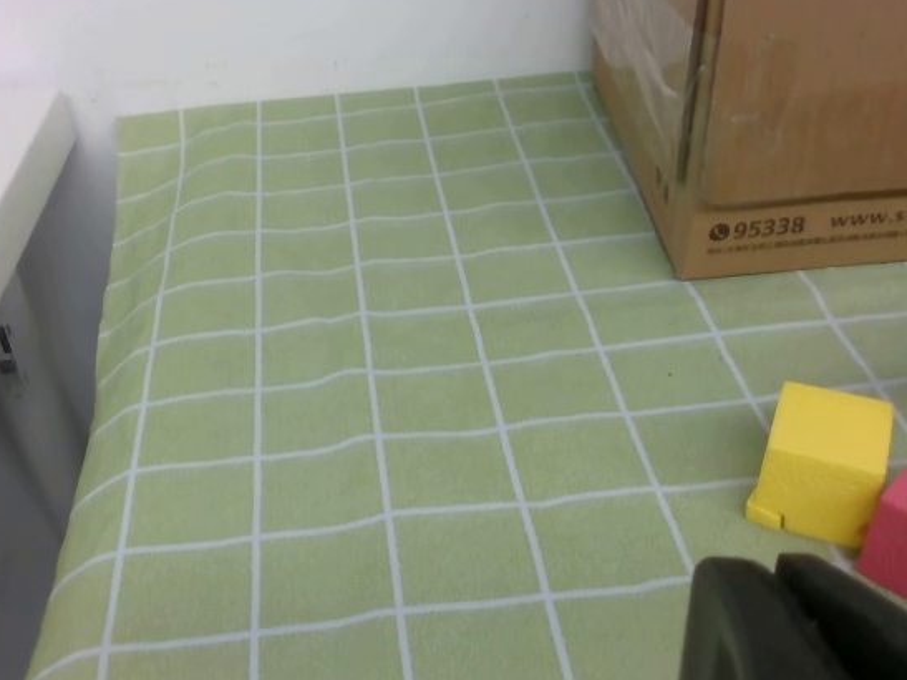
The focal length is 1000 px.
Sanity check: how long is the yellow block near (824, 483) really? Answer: Around 1.9 inches long.
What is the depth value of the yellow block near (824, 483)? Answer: Maybe 12.6 inches.
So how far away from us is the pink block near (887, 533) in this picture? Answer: I'd estimate 12.1 inches.
